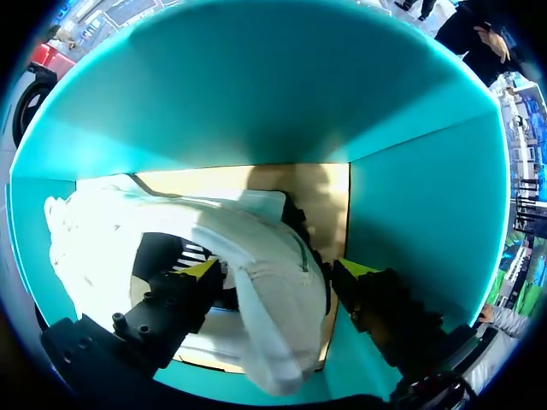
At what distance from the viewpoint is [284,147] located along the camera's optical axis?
97mm

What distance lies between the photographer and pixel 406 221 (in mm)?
77

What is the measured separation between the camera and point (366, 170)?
122mm

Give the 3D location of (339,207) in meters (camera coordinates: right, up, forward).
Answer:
(0.054, -0.009, 0.152)

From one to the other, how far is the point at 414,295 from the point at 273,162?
0.425ft

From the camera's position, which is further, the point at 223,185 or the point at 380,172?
the point at 223,185

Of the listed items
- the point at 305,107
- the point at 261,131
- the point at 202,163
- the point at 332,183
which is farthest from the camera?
the point at 332,183

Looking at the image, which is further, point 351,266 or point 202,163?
point 202,163

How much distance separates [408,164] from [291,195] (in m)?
0.095

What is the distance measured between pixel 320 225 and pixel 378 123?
108mm

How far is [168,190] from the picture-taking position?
144mm

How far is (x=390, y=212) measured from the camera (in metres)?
0.092

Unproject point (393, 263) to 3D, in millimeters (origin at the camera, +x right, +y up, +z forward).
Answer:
(68, -39, 85)

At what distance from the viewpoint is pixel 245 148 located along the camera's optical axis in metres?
0.096

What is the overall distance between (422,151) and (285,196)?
4.00 inches

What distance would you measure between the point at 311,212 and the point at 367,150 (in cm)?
7.1

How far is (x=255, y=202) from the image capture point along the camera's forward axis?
0.142 metres

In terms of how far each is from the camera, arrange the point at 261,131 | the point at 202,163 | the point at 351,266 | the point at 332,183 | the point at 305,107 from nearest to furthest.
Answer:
1. the point at 305,107
2. the point at 261,131
3. the point at 351,266
4. the point at 202,163
5. the point at 332,183

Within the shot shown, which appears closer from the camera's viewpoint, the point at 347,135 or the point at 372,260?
the point at 347,135

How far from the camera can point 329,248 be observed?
6.06 inches

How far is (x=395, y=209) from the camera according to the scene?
0.287ft

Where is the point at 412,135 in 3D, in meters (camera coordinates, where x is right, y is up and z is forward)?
(0.062, 0.028, 0.063)

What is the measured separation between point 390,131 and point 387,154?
34 mm
